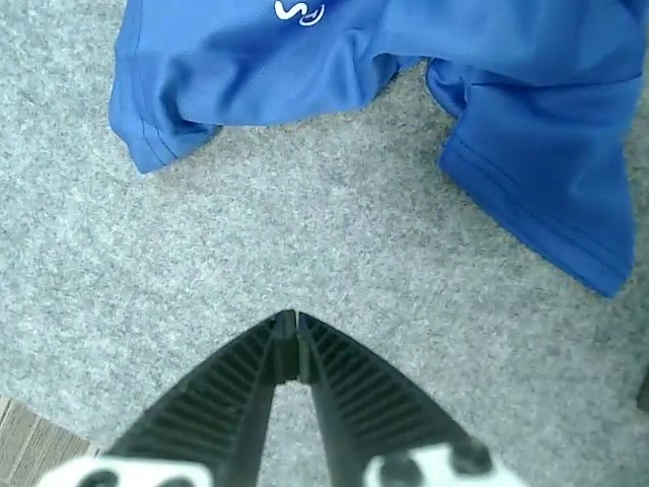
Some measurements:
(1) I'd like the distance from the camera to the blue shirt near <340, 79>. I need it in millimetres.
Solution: 190
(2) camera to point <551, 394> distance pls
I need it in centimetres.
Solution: 22.8
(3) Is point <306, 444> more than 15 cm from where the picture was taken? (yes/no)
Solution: Yes.
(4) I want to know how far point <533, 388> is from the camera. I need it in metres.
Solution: 0.228
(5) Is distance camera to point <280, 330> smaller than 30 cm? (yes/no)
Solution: Yes.
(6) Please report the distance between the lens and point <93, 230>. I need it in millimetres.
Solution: 230
